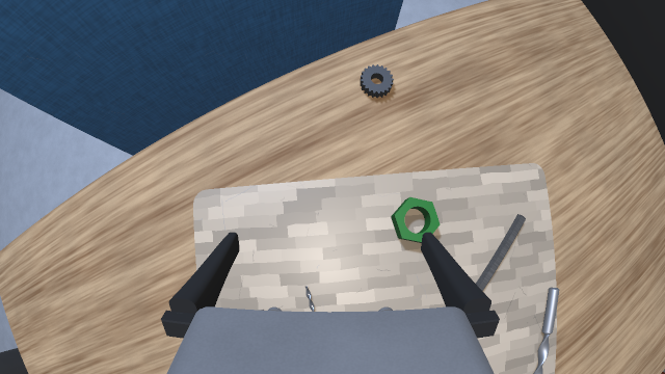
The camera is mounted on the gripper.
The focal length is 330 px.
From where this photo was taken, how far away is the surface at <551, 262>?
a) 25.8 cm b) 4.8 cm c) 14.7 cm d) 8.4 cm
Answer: a
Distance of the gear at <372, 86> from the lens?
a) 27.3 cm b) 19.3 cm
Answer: a
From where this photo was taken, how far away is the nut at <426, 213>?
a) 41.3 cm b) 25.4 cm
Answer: b
